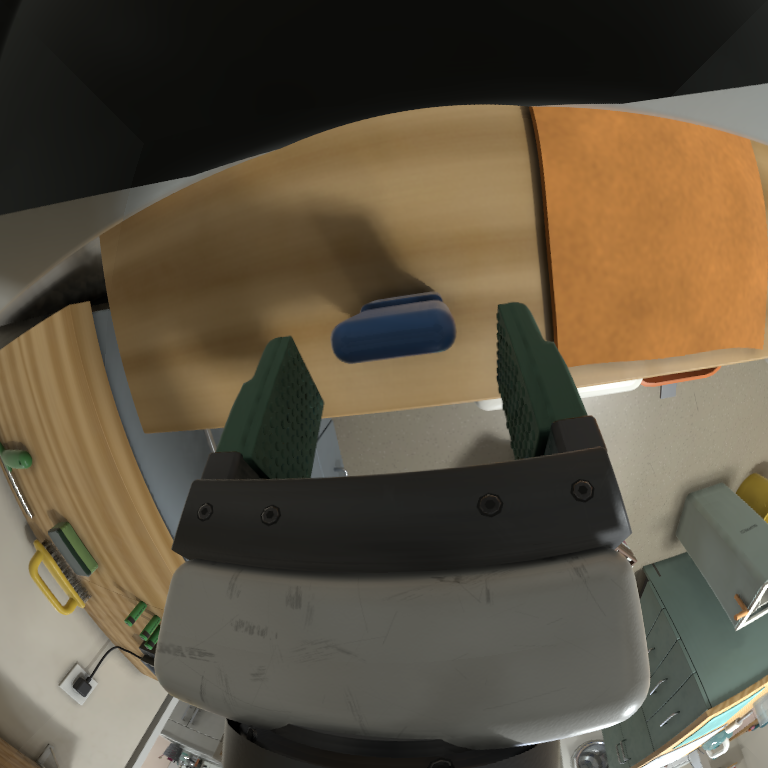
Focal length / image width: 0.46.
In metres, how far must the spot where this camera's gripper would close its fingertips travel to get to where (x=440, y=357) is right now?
0.06

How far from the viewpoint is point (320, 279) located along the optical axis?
0.581 feet

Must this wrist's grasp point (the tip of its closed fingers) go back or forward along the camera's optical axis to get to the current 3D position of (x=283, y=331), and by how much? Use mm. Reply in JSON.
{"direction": "forward", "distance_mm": 57}

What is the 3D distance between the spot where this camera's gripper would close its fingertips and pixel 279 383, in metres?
0.05

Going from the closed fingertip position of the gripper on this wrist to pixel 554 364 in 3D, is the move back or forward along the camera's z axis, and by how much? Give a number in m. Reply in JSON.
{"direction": "back", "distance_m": 0.044}

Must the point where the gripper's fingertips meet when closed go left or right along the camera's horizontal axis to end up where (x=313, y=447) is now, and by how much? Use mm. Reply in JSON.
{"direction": "left", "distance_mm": 33}

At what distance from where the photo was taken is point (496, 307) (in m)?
0.17

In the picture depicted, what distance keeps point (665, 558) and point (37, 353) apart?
86.85 inches

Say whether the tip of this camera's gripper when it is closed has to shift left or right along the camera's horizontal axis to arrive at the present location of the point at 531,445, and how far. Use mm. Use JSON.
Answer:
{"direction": "right", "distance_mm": 31}

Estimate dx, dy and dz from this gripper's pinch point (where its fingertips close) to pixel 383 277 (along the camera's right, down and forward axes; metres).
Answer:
(-0.006, -0.044, 0.042)

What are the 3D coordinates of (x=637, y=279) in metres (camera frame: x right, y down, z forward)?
(0.133, -0.055, 0.148)

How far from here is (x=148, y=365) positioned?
208 mm

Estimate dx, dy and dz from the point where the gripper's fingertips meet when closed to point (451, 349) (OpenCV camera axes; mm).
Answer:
(28, -8, 48)

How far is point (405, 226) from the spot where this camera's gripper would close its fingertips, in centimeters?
7.6

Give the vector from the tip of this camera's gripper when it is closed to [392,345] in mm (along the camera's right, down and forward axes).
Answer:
(-3, -2, -25)

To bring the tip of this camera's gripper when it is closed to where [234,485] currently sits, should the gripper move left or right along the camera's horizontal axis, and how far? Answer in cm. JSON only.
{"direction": "left", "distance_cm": 4.0}

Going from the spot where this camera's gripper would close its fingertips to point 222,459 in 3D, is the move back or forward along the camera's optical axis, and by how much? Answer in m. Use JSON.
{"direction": "back", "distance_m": 0.044}

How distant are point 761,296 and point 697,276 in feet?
0.22

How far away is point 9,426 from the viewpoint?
33.8 centimetres

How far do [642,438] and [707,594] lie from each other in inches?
35.00
